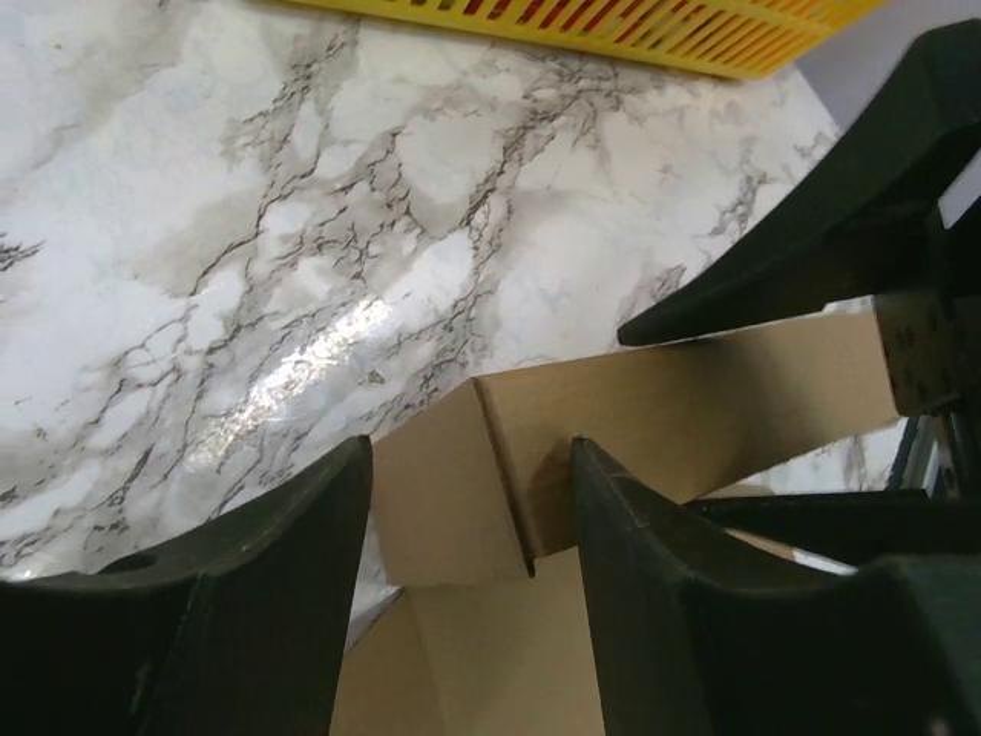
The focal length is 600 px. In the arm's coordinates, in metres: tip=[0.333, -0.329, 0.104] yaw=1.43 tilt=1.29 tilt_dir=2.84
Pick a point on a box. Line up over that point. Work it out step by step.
Box: at (482, 650)
Spot straight below the gripper: (468, 451)
Offset right in the image ≈ 0.050 m
Offset up in the image ≈ -0.052 m
Image right, in the arm's axes = (cos(yaw), sin(yaw)) = (cos(1.43), sin(1.43)) = (0.140, 0.990)
Image up, in the arm's axes = (-sin(yaw), cos(yaw)) = (-0.990, 0.140)
Move = offset right × image right + offset up × image up = 0.050 × (0.140, 0.990) + (-0.052) × (-0.990, 0.140) = (0.058, 0.042) m
New position = tip + move = (0.333, -0.329) + (0.058, 0.042) = (0.391, -0.287) m
Distance to move = √(0.058² + 0.042²) = 0.072 m
Lined up before moving (within 0.02 m)? 0.072 ≥ 0.02, so no
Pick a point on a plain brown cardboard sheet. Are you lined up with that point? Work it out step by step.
Plain brown cardboard sheet: at (699, 414)
Spot straight below the gripper: (468, 451)
Offset right in the image ≈ 0.068 m
Offset up in the image ≈ 0.016 m
Image right, in the arm's axes = (cos(yaw), sin(yaw)) = (cos(1.43), sin(1.43)) = (0.140, 0.990)
Image up, in the arm's axes = (-sin(yaw), cos(yaw)) = (-0.990, 0.140)
Move = offset right × image right + offset up × image up = 0.068 × (0.140, 0.990) + 0.016 × (-0.990, 0.140) = (-0.006, 0.070) m
New position = tip + move = (0.333, -0.329) + (-0.006, 0.070) = (0.327, -0.259) m
Distance to move = √((-0.006)² + 0.070²) = 0.070 m
Lined up (within 0.02 m)? 0.070 ≥ 0.02, so no
